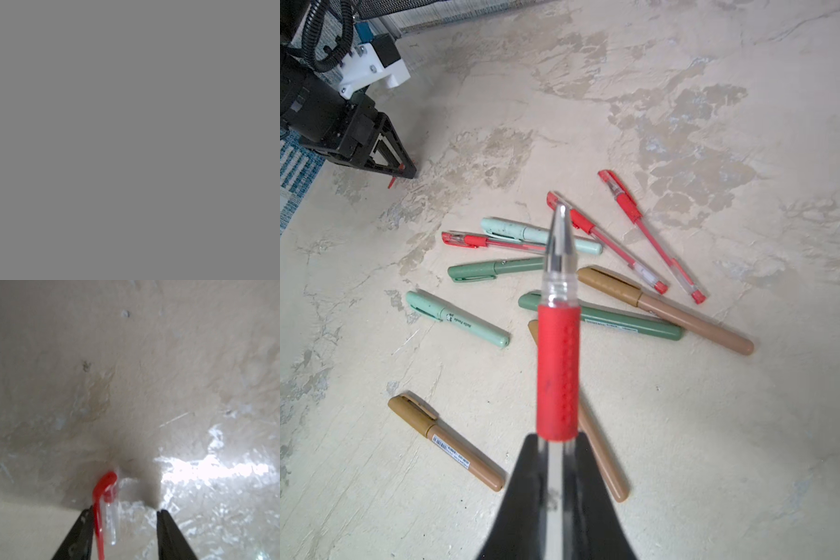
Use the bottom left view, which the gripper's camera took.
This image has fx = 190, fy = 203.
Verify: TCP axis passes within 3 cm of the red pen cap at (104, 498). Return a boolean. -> True
